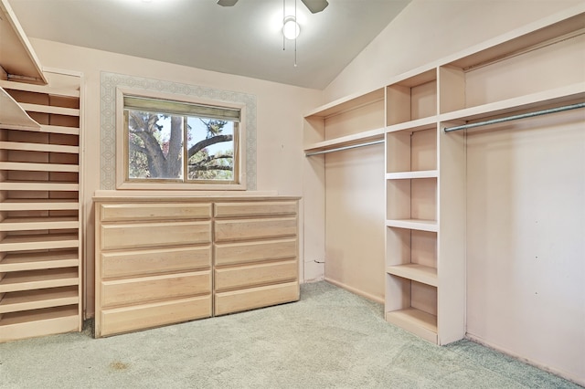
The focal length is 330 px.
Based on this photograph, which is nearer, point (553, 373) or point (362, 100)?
point (553, 373)

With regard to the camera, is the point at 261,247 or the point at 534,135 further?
the point at 261,247

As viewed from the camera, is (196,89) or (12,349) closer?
(12,349)

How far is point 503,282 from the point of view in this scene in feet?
7.49

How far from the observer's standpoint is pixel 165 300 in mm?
2691

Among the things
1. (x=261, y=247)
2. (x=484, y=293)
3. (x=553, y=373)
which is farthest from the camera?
(x=261, y=247)

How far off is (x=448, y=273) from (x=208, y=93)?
2.77 m

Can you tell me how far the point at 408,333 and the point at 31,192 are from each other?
3244 millimetres

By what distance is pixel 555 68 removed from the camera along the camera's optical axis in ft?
6.60

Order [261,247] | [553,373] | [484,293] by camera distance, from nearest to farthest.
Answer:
[553,373] → [484,293] → [261,247]

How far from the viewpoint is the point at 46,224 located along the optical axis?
2467 millimetres

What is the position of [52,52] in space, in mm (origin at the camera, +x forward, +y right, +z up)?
(2775, -2016, 1195)

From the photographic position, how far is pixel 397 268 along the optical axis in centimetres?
276

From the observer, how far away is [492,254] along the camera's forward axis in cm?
235

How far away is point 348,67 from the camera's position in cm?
369

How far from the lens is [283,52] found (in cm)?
337

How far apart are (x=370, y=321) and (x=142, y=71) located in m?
3.06

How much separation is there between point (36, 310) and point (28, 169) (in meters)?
1.15

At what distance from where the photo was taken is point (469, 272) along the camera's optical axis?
8.18ft

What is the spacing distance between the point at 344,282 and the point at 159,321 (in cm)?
203

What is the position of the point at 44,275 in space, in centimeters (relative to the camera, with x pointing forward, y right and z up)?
(262, -197, -64)

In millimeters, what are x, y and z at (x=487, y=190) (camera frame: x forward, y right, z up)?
(2375, 1403, 30)

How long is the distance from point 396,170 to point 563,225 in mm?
1201
